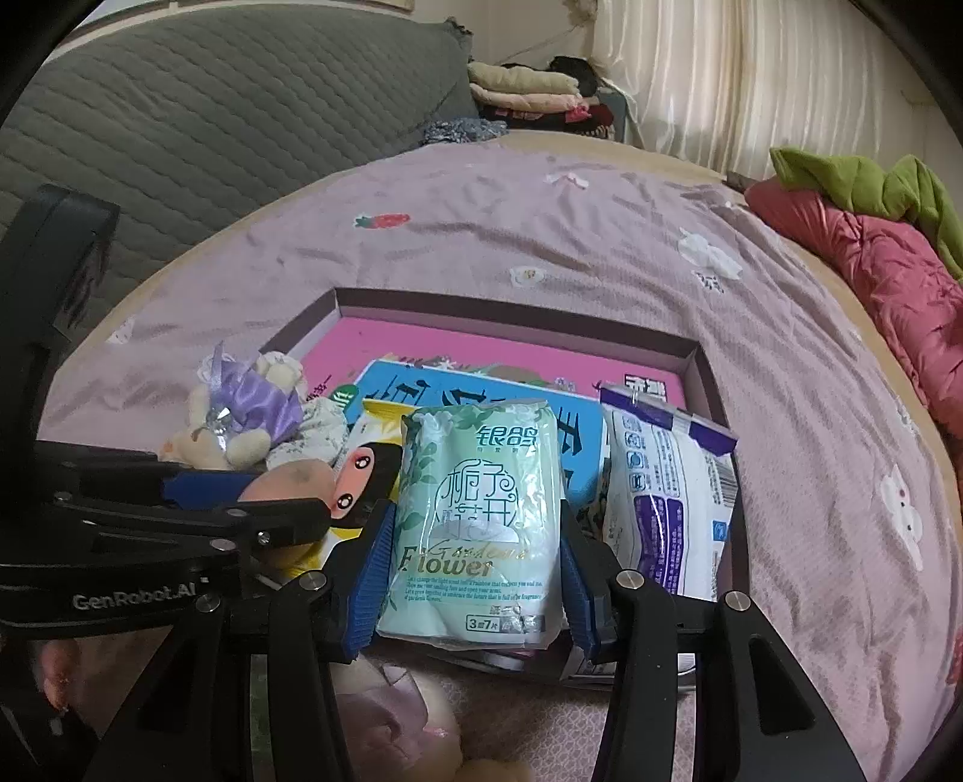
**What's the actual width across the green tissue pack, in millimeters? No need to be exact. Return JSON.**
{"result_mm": 47}

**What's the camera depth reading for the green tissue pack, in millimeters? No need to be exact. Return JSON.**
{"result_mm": 99}

